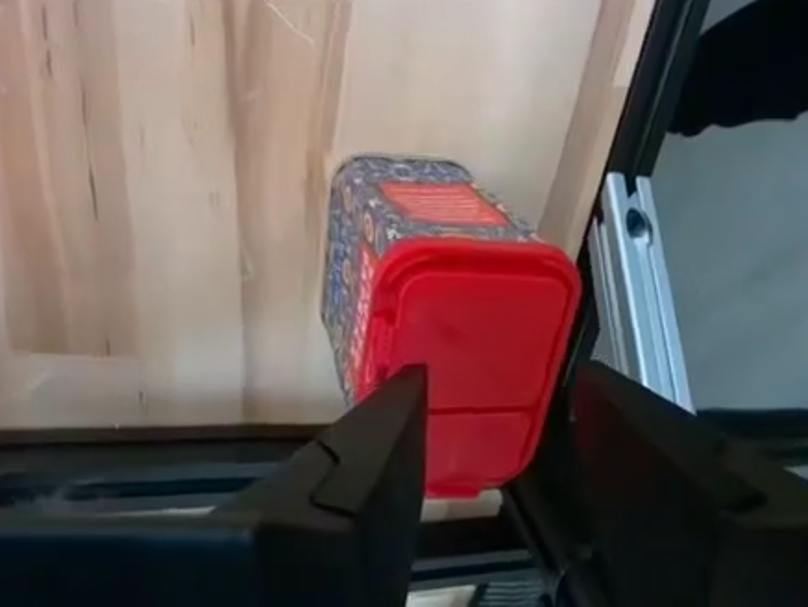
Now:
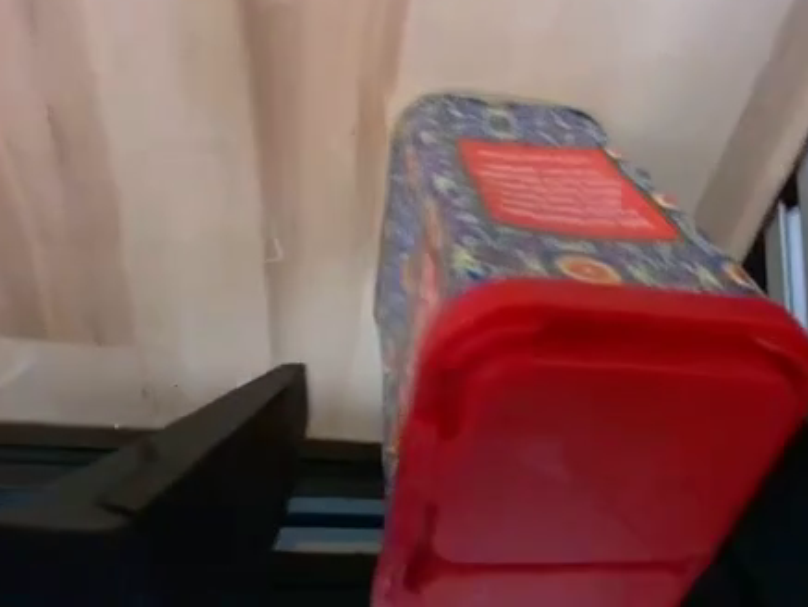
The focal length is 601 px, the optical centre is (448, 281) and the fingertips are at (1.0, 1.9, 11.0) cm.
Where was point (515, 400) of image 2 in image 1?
[425, 298]
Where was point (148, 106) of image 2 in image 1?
[161, 171]
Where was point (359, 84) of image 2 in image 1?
[307, 154]
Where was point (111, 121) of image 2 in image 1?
[134, 183]
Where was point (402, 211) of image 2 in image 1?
[341, 233]
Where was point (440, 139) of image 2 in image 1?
[367, 182]
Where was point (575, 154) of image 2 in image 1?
[451, 187]
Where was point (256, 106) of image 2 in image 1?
[236, 169]
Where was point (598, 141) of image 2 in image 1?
[466, 180]
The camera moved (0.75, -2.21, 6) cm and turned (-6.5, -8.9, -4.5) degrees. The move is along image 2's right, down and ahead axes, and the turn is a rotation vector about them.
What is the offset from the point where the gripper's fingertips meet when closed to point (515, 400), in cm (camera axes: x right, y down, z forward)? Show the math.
In image 1: (425, 298)
Lens distortion: small
With the camera's turn undone = (425, 298) rotated by (6.5, 8.9, 4.5) degrees = (520, 231)
Shift in y = 231 - 400 = -169 px
Pixels from centre = 231 - 281 = -50 px
Depth = (focal length * move down - pixels from centre * move ahead) / shift = (601 * (-2.21) - (-50) * 6) / (-169) = (-1328.21 - (-300)) / (-169) = -1028.21 / (-169) = 6.1 cm
Right of the camera = (x - centre x) * depth / focal length = (515 - 448) * 6.1 / 601 = 0.7 cm
Down from the camera = (y - centre y) * depth / focal length = (400 - 281) * 6.1 / 601 = 1.2 cm
Offset = (right, down, depth) - fingertips = (0.7, 1.2, 6.1) - (1.0, 1.9, 11.0) = (-0.3, -0.7, -4.9) cm
Would the fingertips close on that exact spot? no
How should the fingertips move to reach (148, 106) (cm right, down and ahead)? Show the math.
In image 1: (161, 171)
Lens distortion: small
With the camera's turn undone = (161, 171) rotated by (6.5, 8.9, 4.5) degrees = (274, 89)
Shift in x = 274 - 148 = 126 px
Pixels from centre = 274 - 448 = -174 px
Depth = (focal length * move right - pixels from centre * move ahead) / shift = (601 * 0.75 - (-174) * 6) / 126 = (450.75 - (-1044)) / 126 = 1494.75 / 126 = 11.9 cm
Right of the camera = (x - centre x) * depth / focal length = (148 - 448) * 11.9 / 601 = -5.9 cm
Down from the camera = (y - centre y) * depth / focal length = (106 - 281) * 11.9 / 601 = -3.5 cm
Offset = (right, down, depth) - fingertips = (-5.9, -3.5, 11.9) - (1.0, 1.9, 11.0) = (-6.9, -5.4, 0.9) cm
Would the fingertips close on that exact spot? no
